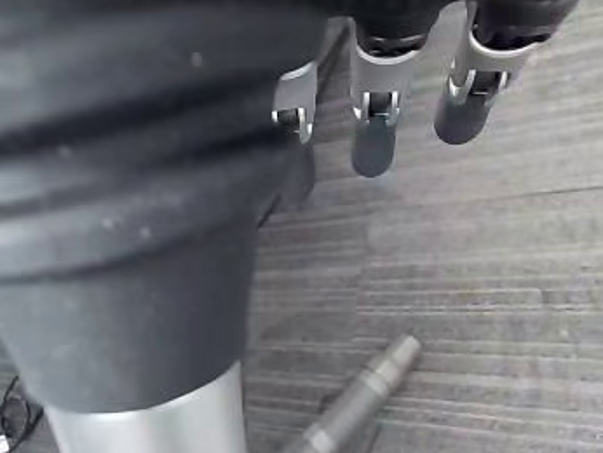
Straight-line distance, the spot at (143,30) to the spot at (345,209) in millimetres? Number only.
718
Using depth, how far is the spot at (363,392) from the floor at pixel (593,309) in millimetres? Number only.
249
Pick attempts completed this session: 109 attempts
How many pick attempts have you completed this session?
109 attempts
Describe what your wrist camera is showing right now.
A dark, ribbed rubbery part with a silver section below it fills the left side of the view, and three jointed black and silver fingertips reach in from the top. Beneath them is a grey surface with a streaky, wood-like grain. A blurry silver-grey cylindrical object lies near the bottom, and a bit of thin black cable shows in the lower left corner.
distance from camera to the spot at (143,30) in millimetres? Number only.
48
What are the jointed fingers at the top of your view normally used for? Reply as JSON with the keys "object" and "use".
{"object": "jointed robot fingers", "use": "gripping and handling objects"}
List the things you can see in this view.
Robot fingers, dark ribbed cover, silver-grey cylinder, thin black cable, grey streaked surface
